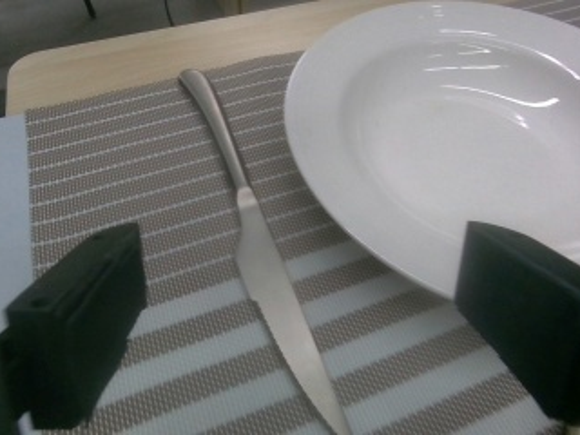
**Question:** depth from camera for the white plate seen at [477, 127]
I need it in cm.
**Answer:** 24.0 cm

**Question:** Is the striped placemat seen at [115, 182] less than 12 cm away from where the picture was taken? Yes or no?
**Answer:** No

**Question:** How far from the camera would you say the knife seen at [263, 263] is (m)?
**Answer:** 0.186 m

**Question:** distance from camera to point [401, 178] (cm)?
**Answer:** 21.6 cm

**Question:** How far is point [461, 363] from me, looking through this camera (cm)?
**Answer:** 16.9 cm

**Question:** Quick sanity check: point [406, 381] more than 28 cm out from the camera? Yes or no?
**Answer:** No

